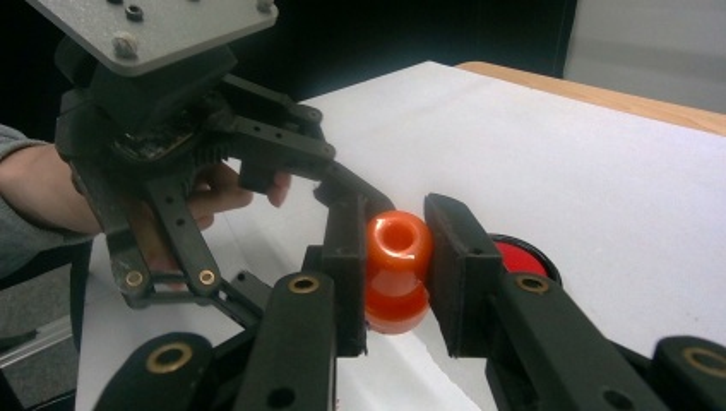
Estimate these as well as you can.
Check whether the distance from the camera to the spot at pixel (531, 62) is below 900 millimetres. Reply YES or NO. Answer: NO.
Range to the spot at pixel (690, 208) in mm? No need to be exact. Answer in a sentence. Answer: From where the picture was taken, the spot at pixel (690, 208) is about 248 millimetres away.
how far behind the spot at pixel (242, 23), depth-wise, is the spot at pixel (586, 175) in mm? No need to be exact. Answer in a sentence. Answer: The spot at pixel (586, 175) sits deeper in the scene than the spot at pixel (242, 23), by 177 millimetres.
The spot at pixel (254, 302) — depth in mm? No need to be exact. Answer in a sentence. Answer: The depth of the spot at pixel (254, 302) is 135 millimetres.
